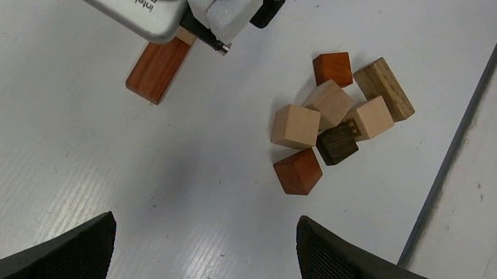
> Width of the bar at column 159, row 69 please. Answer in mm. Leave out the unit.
30
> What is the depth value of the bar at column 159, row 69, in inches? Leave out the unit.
10.7
